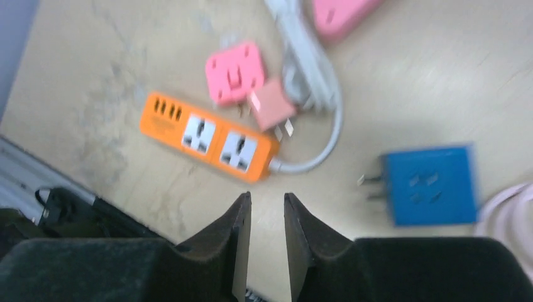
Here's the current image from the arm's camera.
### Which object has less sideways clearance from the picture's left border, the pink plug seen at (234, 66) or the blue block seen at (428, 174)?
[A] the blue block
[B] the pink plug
B

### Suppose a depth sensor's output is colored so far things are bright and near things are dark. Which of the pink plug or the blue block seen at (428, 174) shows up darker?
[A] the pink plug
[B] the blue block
B

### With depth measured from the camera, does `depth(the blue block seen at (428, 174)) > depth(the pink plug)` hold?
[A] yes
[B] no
B

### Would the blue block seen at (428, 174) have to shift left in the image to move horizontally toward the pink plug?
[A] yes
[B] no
A

